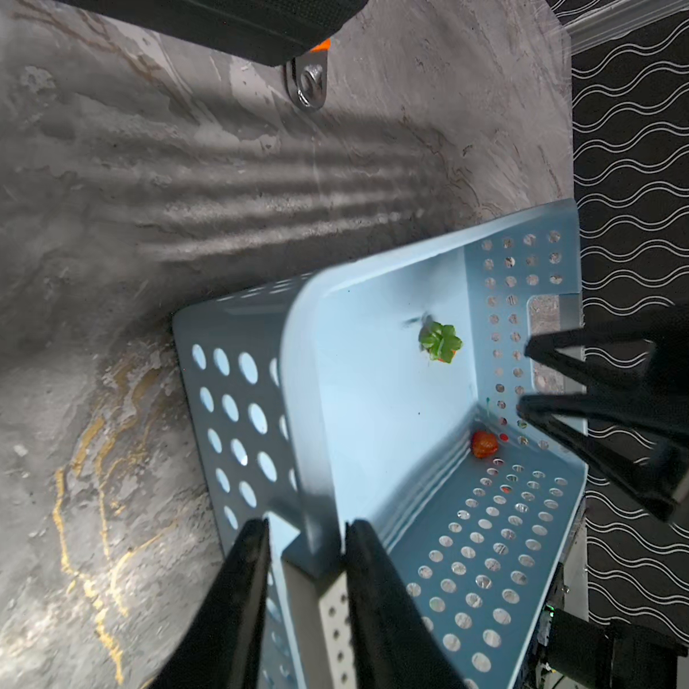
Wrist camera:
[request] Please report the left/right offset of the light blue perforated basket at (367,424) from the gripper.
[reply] I'd say 33 mm to the right.
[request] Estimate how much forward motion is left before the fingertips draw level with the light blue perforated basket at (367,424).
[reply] 125 mm in the pointing direction.
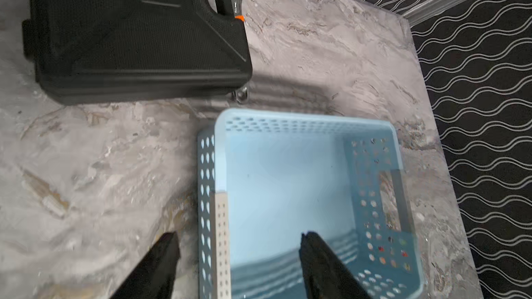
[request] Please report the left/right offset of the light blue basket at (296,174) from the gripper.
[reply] I'd say 77 mm to the right.
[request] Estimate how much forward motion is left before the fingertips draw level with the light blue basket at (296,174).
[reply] 204 mm in the pointing direction.
